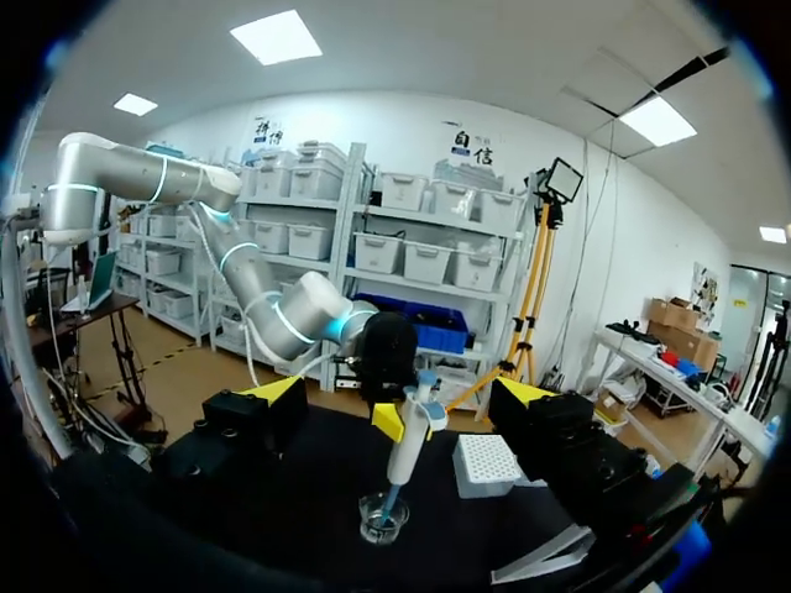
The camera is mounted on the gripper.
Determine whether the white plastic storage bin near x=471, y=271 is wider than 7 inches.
yes
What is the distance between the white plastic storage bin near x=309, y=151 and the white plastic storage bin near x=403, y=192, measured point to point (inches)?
29.1 inches
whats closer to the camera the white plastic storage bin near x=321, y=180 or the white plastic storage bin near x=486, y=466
the white plastic storage bin near x=486, y=466
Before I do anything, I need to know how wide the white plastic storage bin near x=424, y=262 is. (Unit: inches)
9.2 inches
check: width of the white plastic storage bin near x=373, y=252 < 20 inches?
yes
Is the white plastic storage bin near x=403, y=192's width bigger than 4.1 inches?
yes
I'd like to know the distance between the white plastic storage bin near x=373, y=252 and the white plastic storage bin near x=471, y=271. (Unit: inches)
23.9 inches
